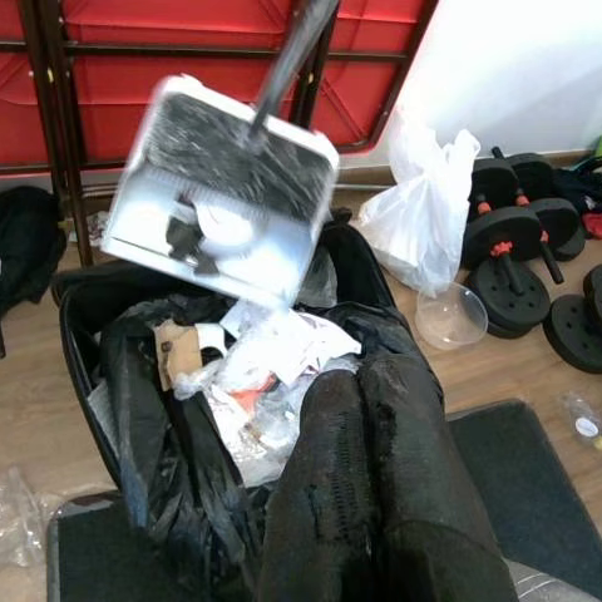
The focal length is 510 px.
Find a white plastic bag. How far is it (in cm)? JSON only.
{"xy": [430, 213], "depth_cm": 113.4}
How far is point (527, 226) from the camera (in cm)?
120.4
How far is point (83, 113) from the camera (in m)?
0.796
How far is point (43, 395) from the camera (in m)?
0.853
